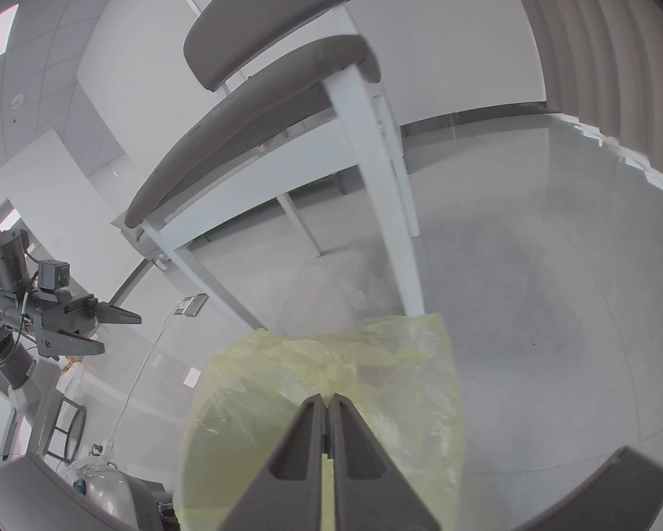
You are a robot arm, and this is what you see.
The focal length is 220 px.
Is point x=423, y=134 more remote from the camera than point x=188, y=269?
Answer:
yes
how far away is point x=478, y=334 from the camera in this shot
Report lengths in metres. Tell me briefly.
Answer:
Roughly 0.347 meters.
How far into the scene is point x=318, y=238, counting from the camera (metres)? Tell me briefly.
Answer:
It's about 0.864 meters away.
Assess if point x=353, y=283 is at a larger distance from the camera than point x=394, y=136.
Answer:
yes
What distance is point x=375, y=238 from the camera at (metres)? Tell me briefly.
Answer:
About 0.703 meters from the camera.
